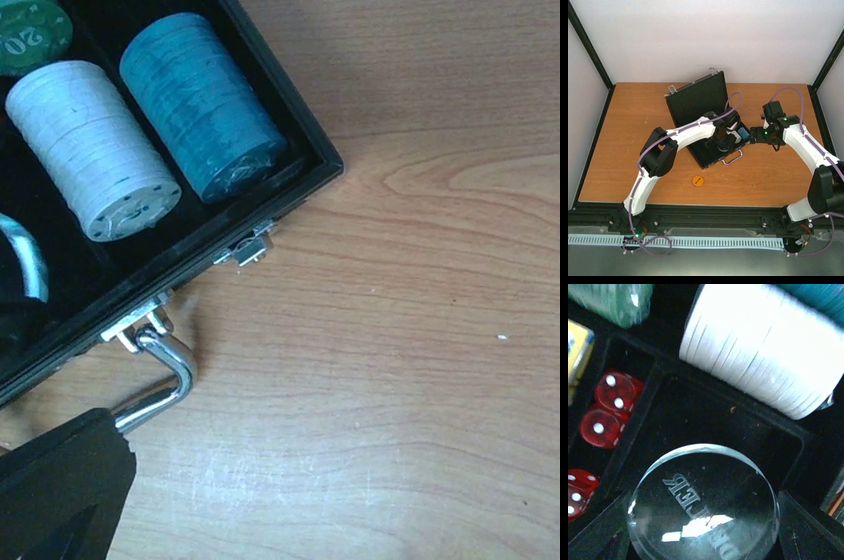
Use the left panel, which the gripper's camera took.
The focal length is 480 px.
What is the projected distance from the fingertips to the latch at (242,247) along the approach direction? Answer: 8.8cm
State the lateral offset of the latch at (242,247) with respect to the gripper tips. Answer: left 4.0cm
